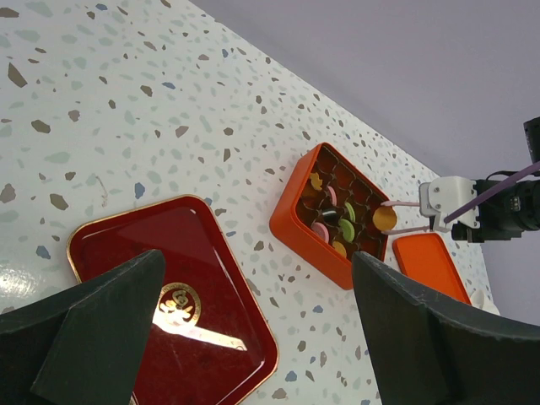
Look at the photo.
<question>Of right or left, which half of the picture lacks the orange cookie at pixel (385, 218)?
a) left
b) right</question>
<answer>a</answer>
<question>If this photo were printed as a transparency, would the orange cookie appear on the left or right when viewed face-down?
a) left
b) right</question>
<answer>a</answer>
